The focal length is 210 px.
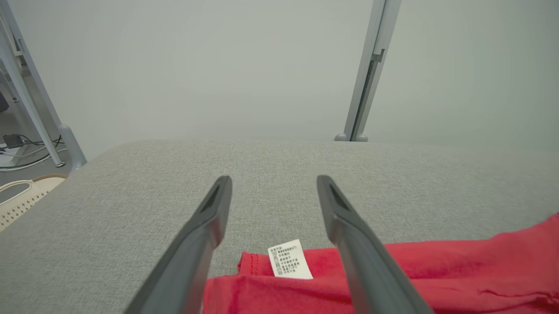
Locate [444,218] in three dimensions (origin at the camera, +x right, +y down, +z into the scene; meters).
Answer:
(0.184, 0.059, 0.233)

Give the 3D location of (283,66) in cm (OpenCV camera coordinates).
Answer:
(1.2, -29.2, 62.1)

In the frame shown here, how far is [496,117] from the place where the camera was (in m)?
0.70

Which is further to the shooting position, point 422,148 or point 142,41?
point 142,41

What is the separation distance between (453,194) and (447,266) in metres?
0.15

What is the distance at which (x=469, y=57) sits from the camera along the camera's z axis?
1.970 feet

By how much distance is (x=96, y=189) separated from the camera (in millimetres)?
270

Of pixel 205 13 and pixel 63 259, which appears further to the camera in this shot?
pixel 205 13

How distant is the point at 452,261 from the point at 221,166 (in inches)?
10.98

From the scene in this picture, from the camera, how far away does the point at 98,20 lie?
0.55 meters

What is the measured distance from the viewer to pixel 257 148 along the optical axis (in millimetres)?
379

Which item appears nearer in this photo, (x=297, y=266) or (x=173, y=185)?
(x=297, y=266)

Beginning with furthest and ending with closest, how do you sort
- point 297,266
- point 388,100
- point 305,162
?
point 388,100
point 305,162
point 297,266

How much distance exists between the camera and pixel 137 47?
1.918 feet

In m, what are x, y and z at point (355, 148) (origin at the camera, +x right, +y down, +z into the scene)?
(0.141, -0.034, 0.397)

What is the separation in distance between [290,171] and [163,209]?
167mm

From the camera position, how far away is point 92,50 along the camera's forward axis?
58.5 centimetres

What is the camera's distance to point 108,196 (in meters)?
0.26

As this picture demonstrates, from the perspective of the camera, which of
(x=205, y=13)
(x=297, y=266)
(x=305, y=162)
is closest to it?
(x=297, y=266)

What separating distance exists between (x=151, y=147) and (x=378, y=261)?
16.13 inches

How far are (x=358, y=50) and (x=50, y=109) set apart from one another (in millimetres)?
1007

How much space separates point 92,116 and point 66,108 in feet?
0.28

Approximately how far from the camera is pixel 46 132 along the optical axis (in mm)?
855
